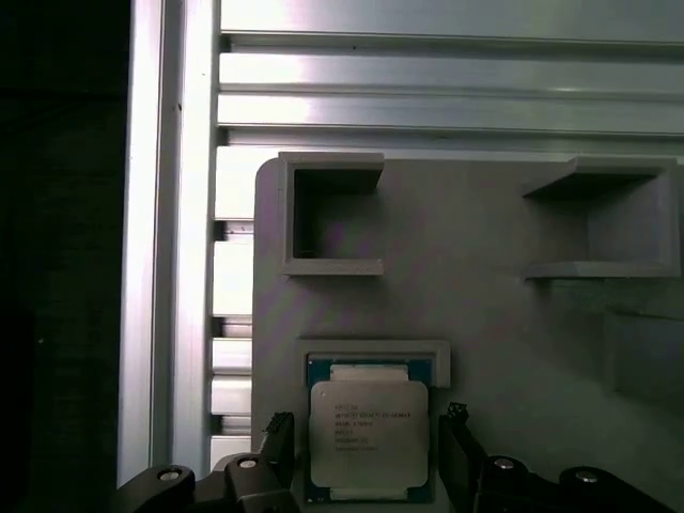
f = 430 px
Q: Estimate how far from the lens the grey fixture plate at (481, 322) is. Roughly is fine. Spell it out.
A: One hundred seventy millimetres
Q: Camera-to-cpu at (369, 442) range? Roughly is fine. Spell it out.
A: One hundred fifty-two millimetres
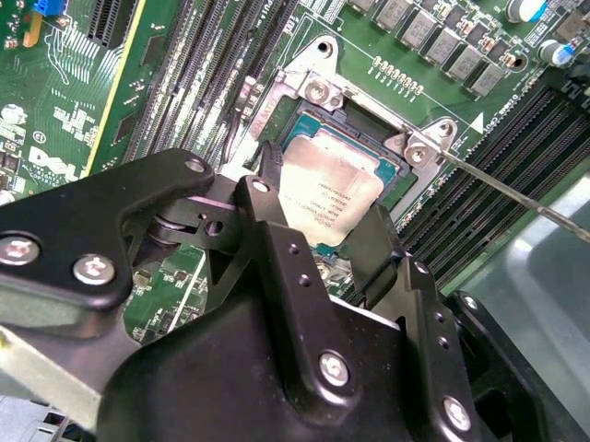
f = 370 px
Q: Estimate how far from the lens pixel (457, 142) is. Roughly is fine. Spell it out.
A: One hundred forty-six millimetres
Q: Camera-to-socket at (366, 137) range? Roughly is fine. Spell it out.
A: One hundred forty-four millimetres
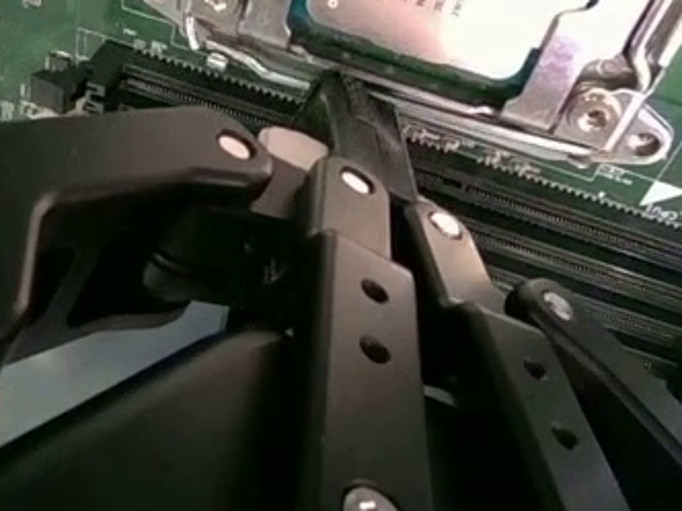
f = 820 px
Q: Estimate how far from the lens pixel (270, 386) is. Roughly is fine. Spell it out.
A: Eighty-five millimetres
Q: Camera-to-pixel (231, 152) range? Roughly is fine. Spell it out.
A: One hundred eleven millimetres
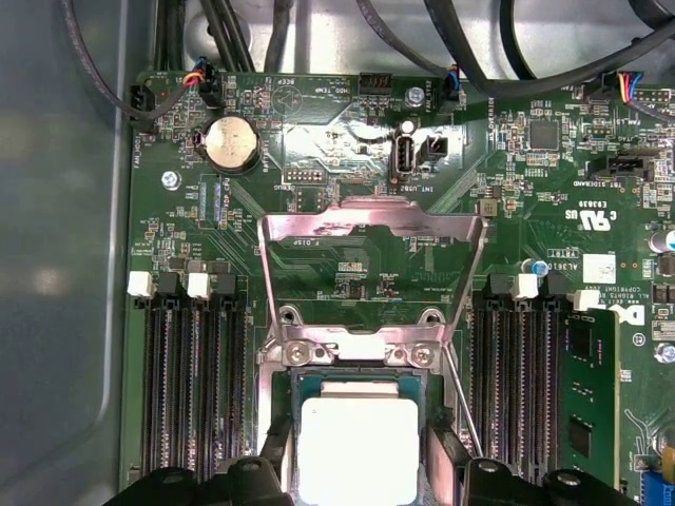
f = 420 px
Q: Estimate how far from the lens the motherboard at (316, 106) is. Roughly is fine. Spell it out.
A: One hundred sixty-six millimetres
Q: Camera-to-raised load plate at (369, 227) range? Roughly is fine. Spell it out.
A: One hundred sixty-five millimetres
